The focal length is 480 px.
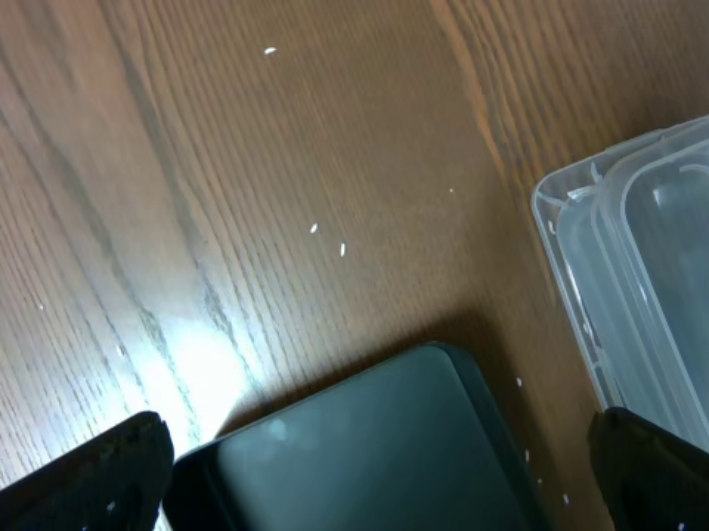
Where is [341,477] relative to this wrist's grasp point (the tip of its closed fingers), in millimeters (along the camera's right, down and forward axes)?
(-11, 97, 201)

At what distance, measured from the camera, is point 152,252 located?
30.0 cm

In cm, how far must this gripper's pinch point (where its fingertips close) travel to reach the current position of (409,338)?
20.2

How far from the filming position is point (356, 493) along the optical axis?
0.969 ft

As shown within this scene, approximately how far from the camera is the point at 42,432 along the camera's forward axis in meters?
0.305

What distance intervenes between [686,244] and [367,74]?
22.1cm

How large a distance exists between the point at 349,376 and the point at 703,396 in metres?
0.218

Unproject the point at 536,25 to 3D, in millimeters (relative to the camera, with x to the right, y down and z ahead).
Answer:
(112, -148, 289)

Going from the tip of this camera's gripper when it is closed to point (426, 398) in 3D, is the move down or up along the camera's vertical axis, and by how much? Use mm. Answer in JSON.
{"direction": "down", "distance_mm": 48}

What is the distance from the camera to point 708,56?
0.932 feet

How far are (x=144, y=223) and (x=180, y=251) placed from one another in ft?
0.094

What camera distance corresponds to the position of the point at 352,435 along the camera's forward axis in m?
0.295

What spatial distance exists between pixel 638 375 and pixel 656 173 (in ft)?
0.406

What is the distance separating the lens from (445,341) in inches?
11.54

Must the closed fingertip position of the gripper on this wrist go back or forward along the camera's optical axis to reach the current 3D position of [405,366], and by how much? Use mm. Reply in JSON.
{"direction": "forward", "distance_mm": 197}

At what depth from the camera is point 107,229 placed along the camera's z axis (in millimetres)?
302

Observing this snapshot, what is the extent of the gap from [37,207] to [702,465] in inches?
13.68

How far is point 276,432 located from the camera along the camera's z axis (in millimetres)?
297

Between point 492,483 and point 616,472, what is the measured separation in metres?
0.238

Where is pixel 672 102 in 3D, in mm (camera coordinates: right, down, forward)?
(197, -101, 285)

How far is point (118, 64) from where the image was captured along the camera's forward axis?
0.982 ft

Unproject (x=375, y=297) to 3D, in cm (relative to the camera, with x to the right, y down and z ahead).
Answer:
(1.3, 1.9, 29.5)
